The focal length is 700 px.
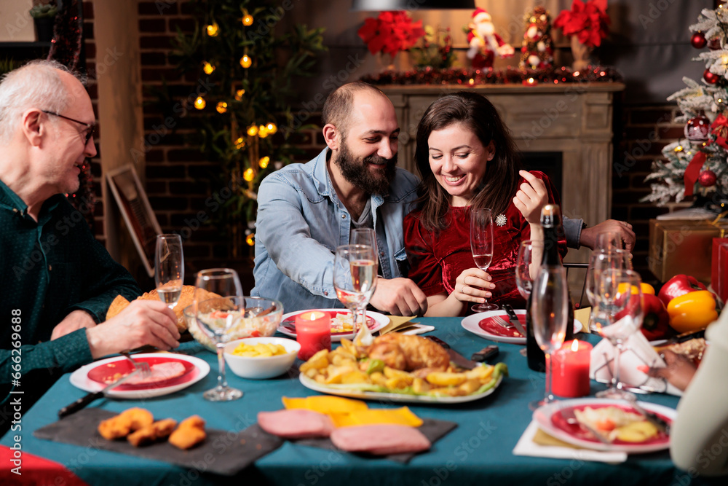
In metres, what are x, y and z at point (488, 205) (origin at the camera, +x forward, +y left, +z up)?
(2.31, -0.41, 0.12)

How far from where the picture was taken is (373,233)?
147 cm

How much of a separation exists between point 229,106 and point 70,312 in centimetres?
268

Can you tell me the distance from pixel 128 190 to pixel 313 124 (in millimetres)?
1189

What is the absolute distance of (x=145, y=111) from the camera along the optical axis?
476 centimetres

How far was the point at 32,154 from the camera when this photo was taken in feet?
5.66

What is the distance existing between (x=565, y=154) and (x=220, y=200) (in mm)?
2254

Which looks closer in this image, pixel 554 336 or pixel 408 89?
pixel 554 336

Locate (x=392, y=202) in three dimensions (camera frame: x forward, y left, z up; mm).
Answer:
(2387, -96, 139)

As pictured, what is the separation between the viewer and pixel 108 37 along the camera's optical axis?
3891 millimetres

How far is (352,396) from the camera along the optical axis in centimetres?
118

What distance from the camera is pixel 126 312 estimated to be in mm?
1413

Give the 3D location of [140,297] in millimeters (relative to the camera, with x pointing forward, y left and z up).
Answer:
(1687, 541, -132)

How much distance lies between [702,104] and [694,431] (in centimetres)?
328

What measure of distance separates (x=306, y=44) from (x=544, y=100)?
1.55 meters

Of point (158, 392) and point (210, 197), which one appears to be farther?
point (210, 197)

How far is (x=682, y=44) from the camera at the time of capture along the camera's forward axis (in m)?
4.52

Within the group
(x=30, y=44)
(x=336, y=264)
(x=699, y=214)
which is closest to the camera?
(x=336, y=264)

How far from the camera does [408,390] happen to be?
3.79 feet

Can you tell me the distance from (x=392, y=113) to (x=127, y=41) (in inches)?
107

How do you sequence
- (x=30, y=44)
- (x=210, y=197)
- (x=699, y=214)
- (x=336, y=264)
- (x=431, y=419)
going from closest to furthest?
(x=431, y=419)
(x=336, y=264)
(x=30, y=44)
(x=699, y=214)
(x=210, y=197)

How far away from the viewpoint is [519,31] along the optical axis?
15.2ft

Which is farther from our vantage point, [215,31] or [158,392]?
[215,31]
